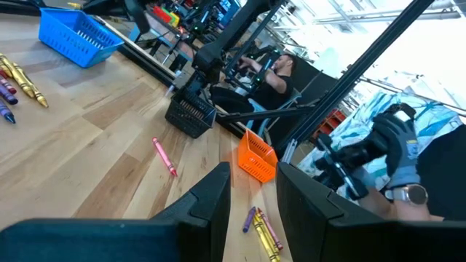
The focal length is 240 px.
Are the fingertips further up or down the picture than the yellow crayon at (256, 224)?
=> In the picture, the fingertips appear further up.
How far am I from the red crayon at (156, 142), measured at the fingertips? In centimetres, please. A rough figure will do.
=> About 36 centimetres straight-line.
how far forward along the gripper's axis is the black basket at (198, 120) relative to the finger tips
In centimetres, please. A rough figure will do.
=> 41 centimetres ahead.
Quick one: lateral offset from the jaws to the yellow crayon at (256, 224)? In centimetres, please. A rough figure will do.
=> 3 centimetres to the right.
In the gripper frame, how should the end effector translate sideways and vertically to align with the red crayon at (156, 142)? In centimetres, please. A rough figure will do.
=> Move the gripper 16 centimetres to the left and 11 centimetres down.
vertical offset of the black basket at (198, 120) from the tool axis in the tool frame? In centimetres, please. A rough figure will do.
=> Move 10 centimetres down.
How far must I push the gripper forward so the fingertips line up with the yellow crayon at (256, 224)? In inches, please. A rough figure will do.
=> Roughly 11 inches ahead of the tips.
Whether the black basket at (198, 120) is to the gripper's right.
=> No.
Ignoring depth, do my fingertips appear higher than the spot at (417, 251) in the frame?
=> Yes.
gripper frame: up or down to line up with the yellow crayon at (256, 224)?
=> It's down.
